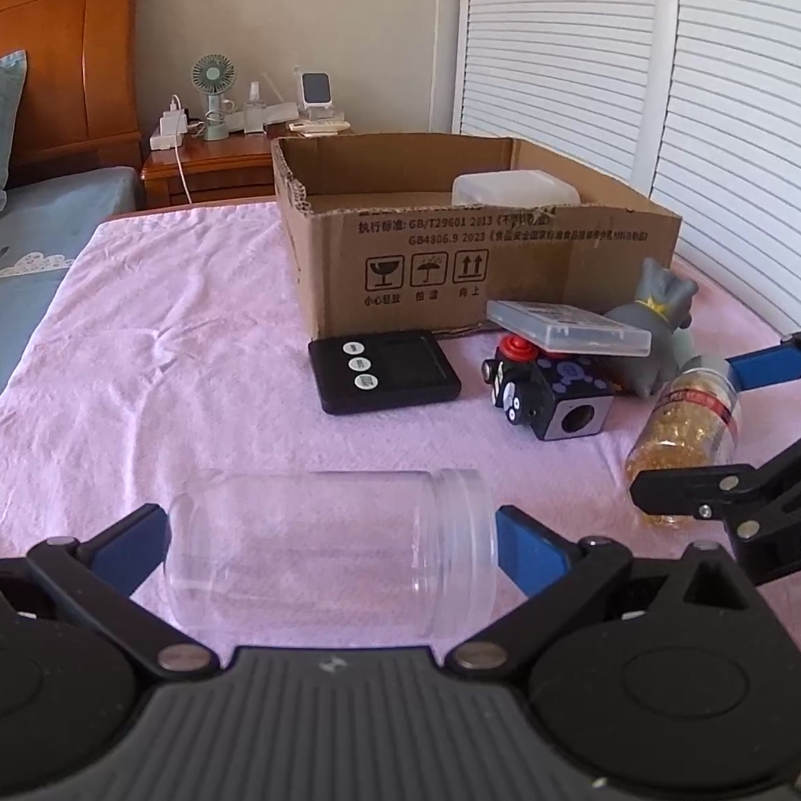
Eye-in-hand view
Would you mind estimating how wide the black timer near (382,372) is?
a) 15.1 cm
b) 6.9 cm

b

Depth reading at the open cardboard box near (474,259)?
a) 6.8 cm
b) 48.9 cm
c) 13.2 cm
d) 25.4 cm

d

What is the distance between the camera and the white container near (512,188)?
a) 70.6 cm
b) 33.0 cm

b

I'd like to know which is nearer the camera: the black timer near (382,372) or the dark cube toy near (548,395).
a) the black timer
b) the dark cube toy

b

